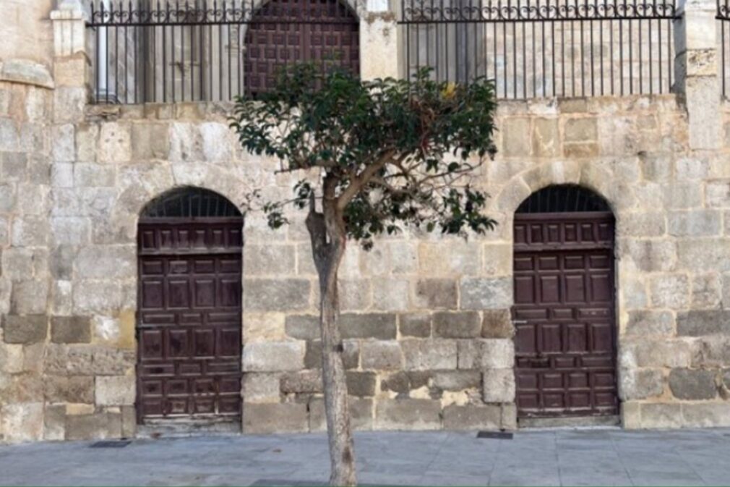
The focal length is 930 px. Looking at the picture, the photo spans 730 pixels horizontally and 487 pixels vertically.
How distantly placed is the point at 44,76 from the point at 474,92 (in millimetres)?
5740

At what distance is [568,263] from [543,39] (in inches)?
109

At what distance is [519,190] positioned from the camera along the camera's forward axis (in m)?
10.5

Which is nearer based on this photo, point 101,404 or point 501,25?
point 101,404

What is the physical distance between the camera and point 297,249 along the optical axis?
10445 mm

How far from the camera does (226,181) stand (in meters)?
10.5

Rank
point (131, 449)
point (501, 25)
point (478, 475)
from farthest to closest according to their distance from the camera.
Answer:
point (501, 25) → point (131, 449) → point (478, 475)

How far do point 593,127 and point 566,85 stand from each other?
10.6ft

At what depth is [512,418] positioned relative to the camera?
10.3 meters

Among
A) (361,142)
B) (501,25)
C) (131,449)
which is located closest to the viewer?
(361,142)

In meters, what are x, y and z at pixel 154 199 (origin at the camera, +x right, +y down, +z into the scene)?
(-2.36, -0.49, 10.47)

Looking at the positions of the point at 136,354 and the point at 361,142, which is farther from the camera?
the point at 136,354

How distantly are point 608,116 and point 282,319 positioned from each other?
431 cm

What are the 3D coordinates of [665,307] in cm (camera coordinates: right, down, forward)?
(334, 72, 1040)

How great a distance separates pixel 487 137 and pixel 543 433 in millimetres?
4501

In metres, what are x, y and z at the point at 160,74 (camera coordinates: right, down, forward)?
(-3.17, -2.62, 14.49)

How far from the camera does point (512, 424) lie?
10312 millimetres

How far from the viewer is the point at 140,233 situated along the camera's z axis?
1055 centimetres

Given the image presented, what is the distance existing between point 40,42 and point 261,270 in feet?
11.7

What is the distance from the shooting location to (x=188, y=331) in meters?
10.5

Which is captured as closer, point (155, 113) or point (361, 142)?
point (361, 142)

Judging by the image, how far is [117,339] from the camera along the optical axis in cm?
1031

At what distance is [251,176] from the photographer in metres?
10.5
